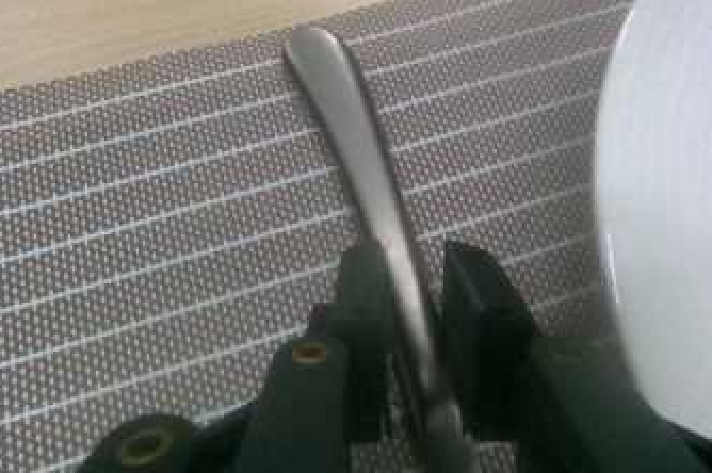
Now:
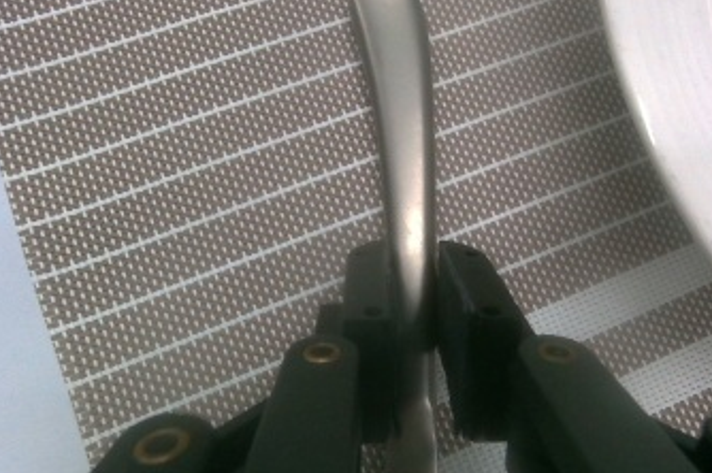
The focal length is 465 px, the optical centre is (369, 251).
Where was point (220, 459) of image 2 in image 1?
on the gripper
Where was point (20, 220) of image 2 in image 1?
out of view
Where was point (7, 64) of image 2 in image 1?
[1, 249]
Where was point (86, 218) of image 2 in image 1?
[46, 418]
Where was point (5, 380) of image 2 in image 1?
out of view
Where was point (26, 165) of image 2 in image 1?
out of view
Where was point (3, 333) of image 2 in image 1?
out of view
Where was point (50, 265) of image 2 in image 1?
out of view
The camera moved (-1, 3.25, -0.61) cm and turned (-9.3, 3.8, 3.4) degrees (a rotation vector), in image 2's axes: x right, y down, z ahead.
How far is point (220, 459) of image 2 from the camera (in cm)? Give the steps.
In image 1: it moves with the camera, so can't triangulate
Estimated depth ≈ 5.8 cm
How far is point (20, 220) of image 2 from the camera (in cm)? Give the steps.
In image 1: out of view, so can't triangulate
Estimated depth ≈ 10.6 cm
